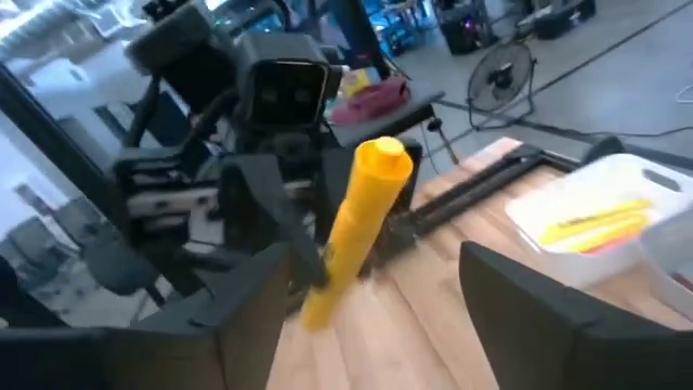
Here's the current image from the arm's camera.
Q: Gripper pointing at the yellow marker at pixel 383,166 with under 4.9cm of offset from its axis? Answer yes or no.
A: yes
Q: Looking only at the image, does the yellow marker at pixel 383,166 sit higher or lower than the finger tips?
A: higher
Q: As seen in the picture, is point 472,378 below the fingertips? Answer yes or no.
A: yes
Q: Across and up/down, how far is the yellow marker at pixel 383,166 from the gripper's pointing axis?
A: 3mm right and 25mm up
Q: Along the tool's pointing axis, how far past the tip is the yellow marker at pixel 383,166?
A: 16mm
